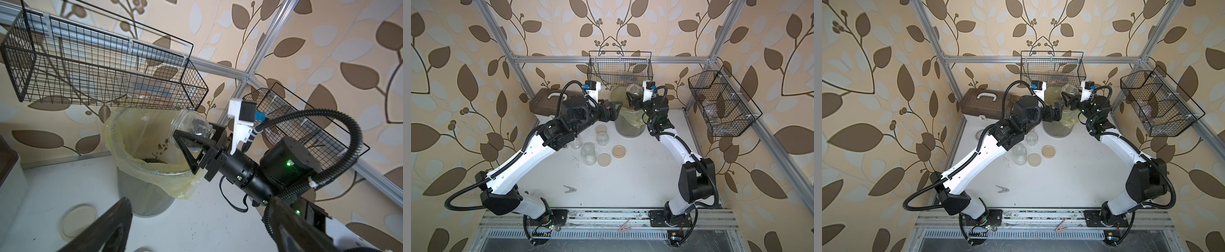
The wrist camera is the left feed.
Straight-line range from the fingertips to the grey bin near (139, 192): 13.6 in.
